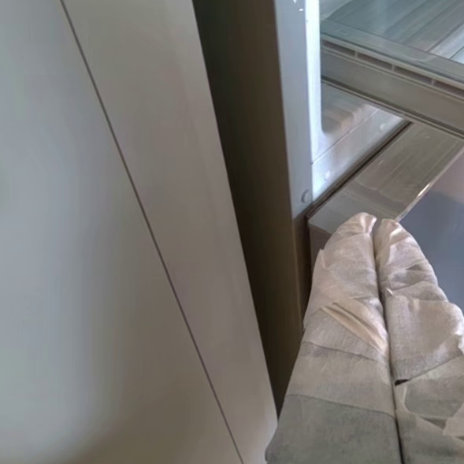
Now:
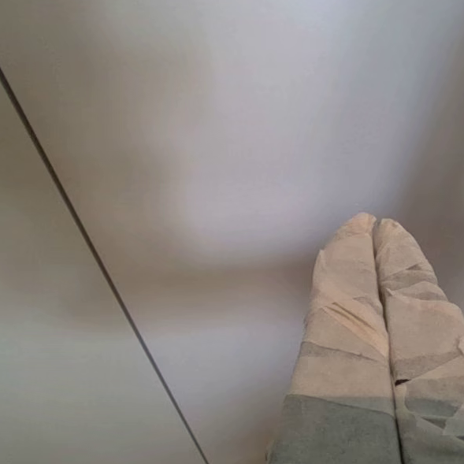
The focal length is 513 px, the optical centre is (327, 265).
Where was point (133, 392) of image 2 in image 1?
out of view
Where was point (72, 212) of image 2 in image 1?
out of view
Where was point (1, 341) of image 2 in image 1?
out of view
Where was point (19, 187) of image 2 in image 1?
out of view
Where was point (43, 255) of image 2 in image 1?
out of view
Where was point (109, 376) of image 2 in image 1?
out of view
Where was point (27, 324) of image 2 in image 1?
out of view
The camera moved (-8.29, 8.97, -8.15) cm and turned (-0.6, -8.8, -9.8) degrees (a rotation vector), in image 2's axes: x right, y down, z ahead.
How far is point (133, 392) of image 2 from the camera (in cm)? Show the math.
Match in image 1: out of view, so can't triangulate
Estimated depth ≈ 68.2 cm
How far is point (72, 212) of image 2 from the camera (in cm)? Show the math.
Match in image 1: out of view, so can't triangulate
Estimated depth ≈ 42.9 cm
